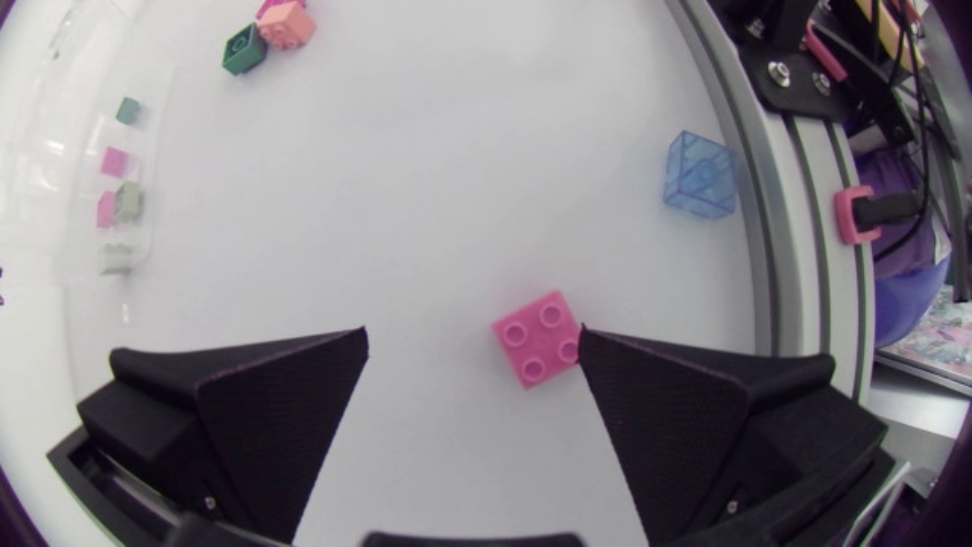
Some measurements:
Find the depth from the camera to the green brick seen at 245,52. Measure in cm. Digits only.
18.4
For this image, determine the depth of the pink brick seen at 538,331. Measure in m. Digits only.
0.136
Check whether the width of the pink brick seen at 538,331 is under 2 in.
yes
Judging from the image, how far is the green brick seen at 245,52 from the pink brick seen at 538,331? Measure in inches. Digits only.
10.6
